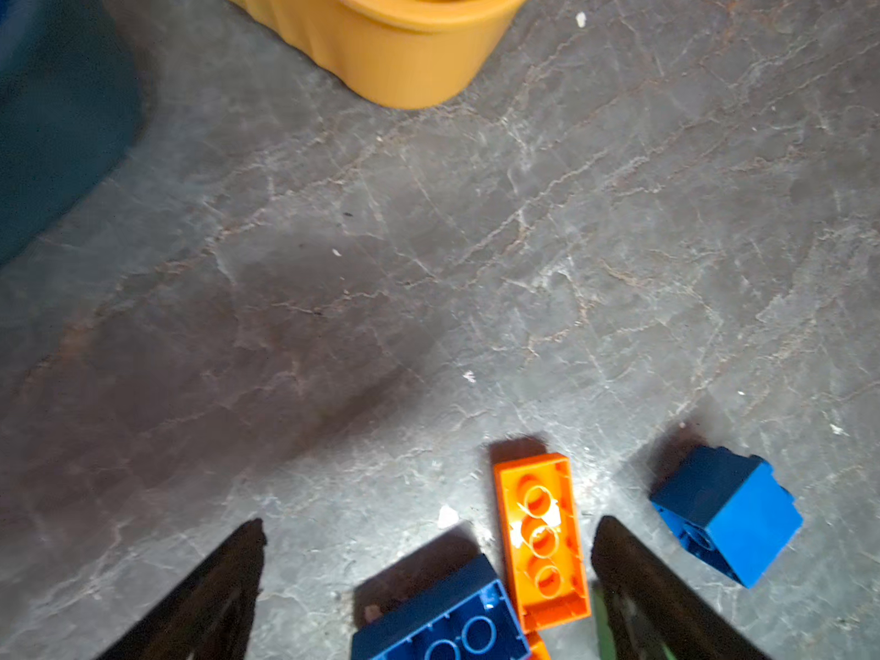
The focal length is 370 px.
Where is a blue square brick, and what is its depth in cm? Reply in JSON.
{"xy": [727, 515], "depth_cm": 15.4}
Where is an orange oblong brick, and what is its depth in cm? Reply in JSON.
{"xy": [542, 543], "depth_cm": 16.5}
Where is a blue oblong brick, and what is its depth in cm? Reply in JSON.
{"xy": [447, 622], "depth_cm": 15.0}
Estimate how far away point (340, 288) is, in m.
0.166
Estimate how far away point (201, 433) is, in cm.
15.4
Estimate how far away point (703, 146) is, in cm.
20.0
